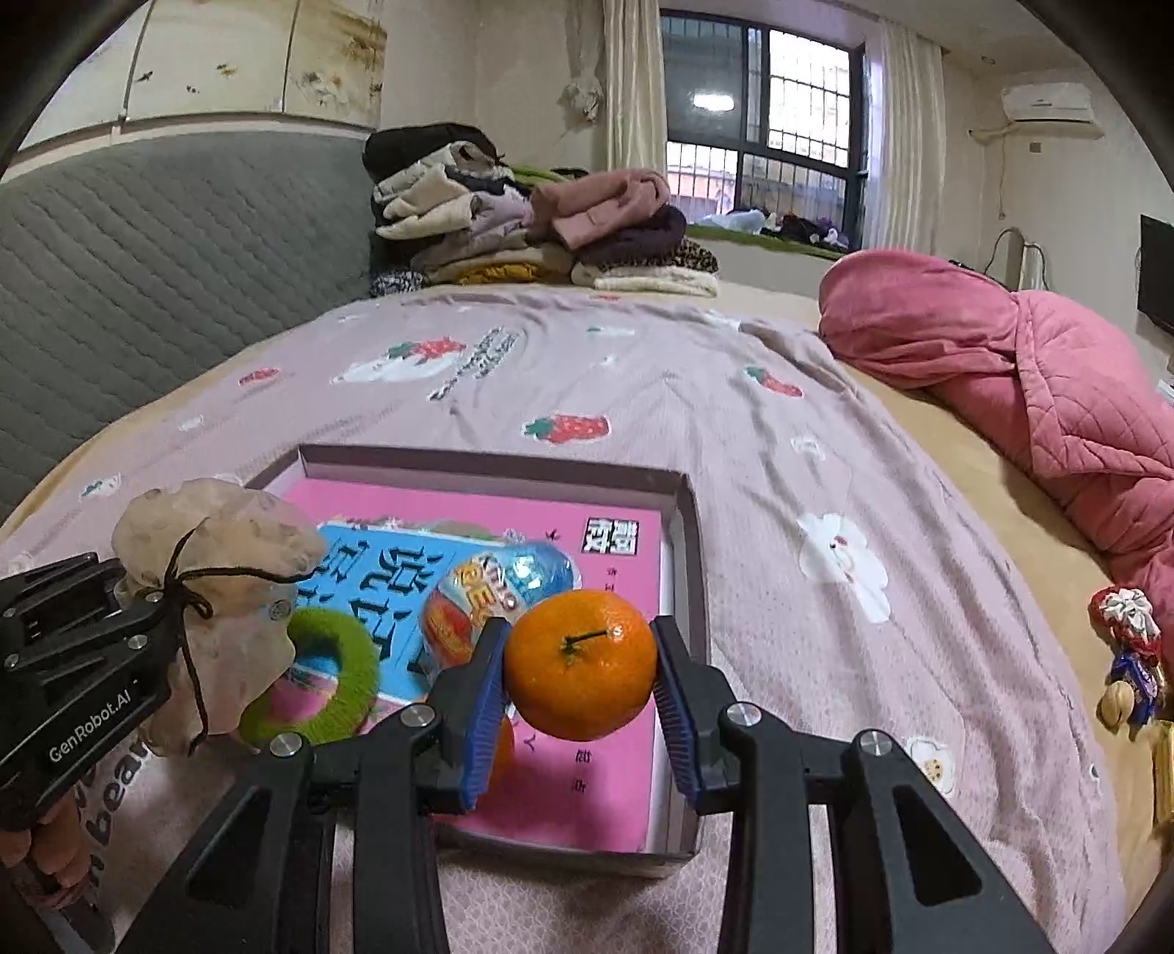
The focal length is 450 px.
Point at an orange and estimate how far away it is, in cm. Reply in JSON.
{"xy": [579, 664], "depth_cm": 9.3}
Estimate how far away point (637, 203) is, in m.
0.93
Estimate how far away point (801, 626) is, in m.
0.21
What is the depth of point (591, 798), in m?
0.14
